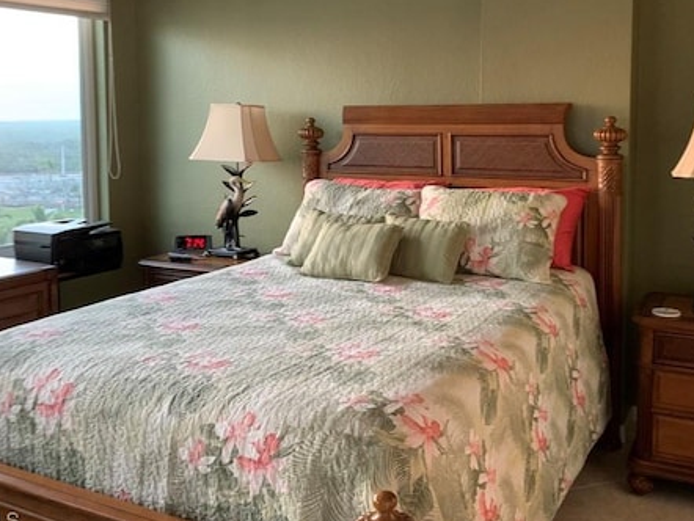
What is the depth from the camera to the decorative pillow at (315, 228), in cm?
301.6
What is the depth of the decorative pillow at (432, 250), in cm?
282.6
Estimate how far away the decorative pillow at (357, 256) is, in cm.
283.6
